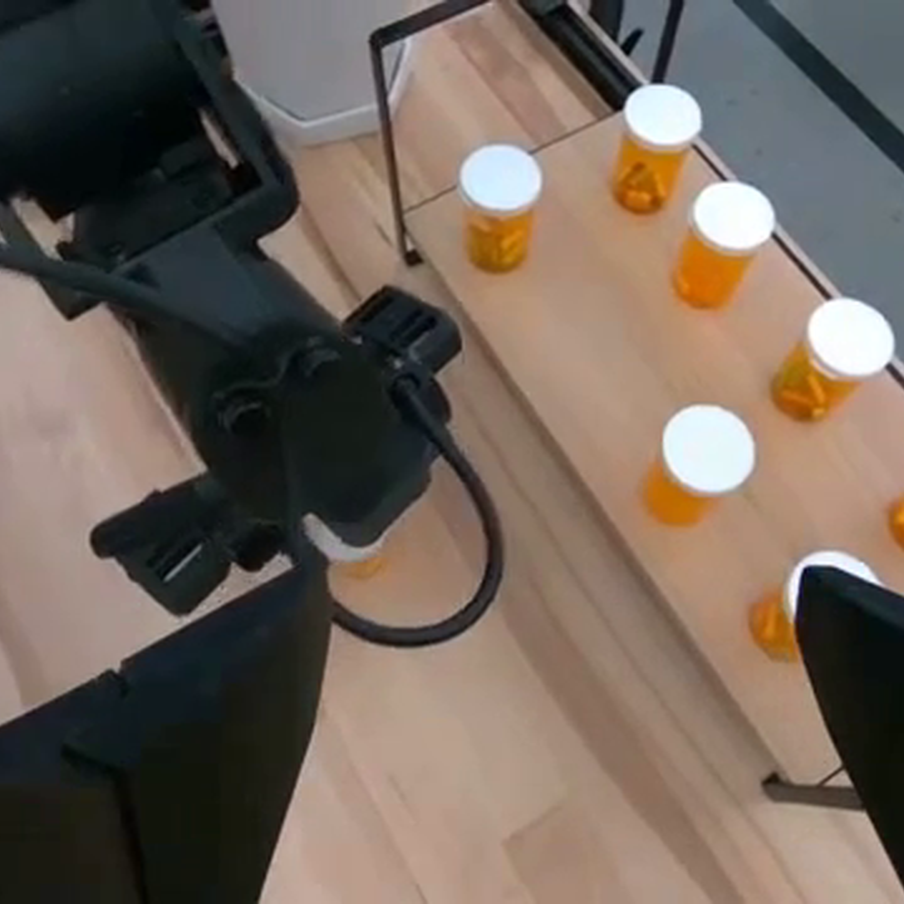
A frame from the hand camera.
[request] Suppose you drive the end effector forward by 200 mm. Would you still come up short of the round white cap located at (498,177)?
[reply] Yes.
